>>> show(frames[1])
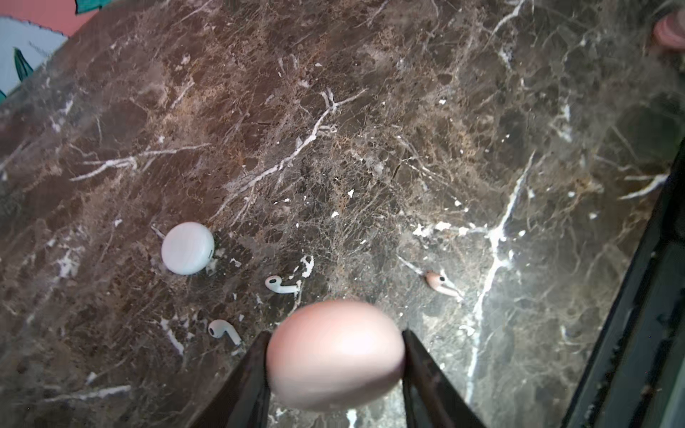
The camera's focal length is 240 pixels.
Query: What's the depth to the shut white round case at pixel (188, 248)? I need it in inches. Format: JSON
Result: {"estimate_in": 9.3}
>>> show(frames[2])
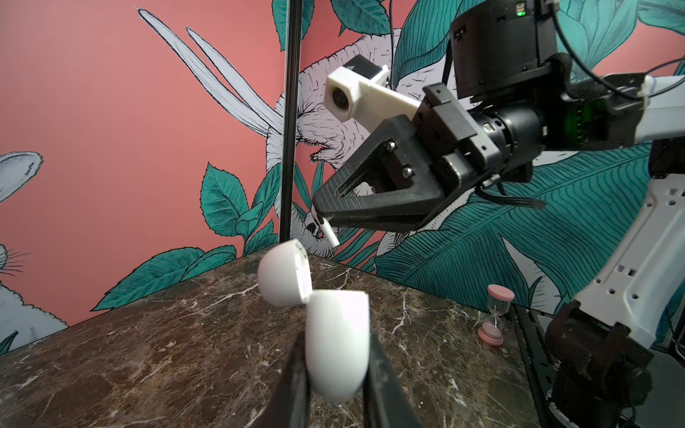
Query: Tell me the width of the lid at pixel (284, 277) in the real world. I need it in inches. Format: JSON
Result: {"estimate_in": 0.7}
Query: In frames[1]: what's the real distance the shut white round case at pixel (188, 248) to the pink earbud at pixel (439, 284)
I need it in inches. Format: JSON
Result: {"estimate_in": 9.7}
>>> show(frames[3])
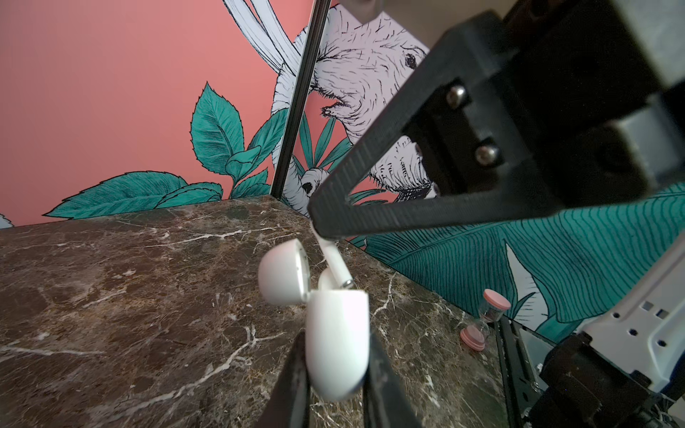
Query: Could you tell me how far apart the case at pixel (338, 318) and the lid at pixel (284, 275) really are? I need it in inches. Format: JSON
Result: {"estimate_in": 0.8}
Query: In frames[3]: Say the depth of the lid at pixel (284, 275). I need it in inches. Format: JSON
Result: {"estimate_in": 3.1}
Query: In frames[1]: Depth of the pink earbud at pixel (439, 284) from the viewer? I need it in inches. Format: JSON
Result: {"estimate_in": 8.9}
